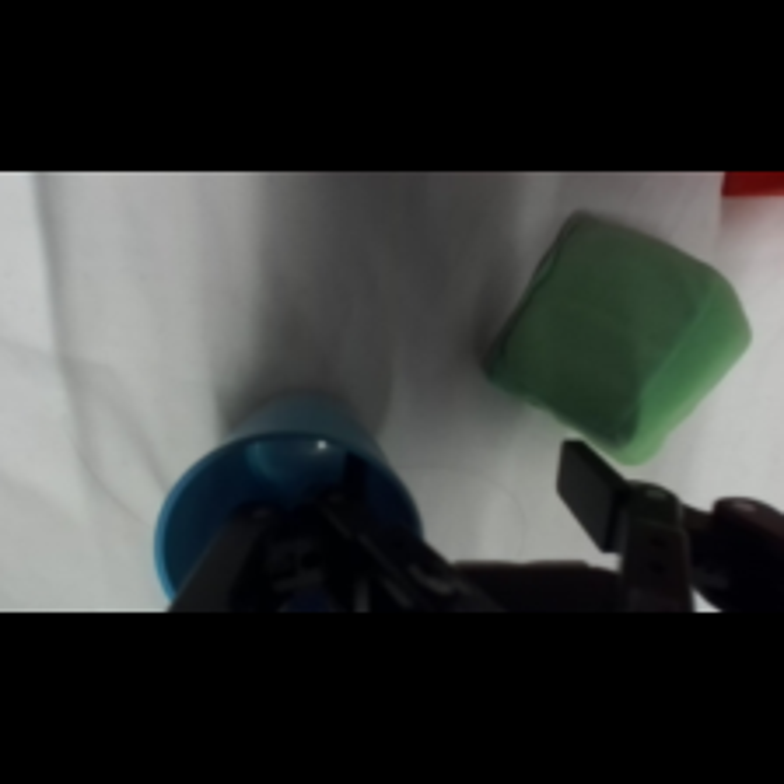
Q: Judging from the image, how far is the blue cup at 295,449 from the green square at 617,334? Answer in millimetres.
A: About 150 millimetres
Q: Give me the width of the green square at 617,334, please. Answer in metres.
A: About 0.083 metres
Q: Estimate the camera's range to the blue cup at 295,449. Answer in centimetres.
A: About 20.4 centimetres
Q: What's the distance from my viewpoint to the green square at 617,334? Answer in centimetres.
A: About 16.9 centimetres
